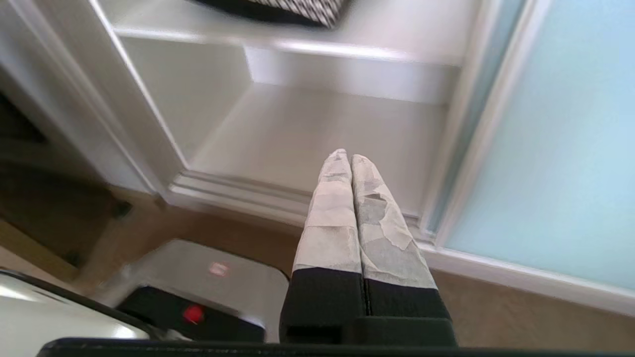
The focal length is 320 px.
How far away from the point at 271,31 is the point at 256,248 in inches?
22.46

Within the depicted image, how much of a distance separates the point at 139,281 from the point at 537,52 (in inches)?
29.16

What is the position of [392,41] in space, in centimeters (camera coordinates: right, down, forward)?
(12.2, -23.5, 54.3)

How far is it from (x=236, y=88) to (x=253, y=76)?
105 mm

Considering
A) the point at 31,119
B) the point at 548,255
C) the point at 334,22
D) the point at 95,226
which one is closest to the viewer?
the point at 334,22

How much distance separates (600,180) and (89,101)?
3.198 ft

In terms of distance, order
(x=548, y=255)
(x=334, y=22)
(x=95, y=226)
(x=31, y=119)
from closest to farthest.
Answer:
(x=334, y=22), (x=548, y=255), (x=31, y=119), (x=95, y=226)

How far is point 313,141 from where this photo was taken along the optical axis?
1.024m

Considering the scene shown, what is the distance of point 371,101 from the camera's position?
111.2cm

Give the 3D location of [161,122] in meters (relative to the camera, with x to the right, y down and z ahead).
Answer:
(-0.426, -0.155, 0.864)

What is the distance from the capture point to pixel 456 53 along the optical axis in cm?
50.1

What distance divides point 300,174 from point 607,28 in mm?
723

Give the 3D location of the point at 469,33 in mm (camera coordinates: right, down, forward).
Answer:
(250, -245, 535)

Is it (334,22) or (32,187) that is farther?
(32,187)

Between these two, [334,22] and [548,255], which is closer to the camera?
[334,22]

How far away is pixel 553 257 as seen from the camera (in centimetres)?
66.1

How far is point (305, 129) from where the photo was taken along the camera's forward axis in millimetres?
1056

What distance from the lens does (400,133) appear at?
100.9 cm

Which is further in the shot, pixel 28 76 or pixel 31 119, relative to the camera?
pixel 31 119

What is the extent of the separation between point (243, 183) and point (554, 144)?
747 mm

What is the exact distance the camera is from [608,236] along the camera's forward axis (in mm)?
567

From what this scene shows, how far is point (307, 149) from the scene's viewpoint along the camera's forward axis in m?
1.003

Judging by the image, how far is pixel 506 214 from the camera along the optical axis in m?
0.610
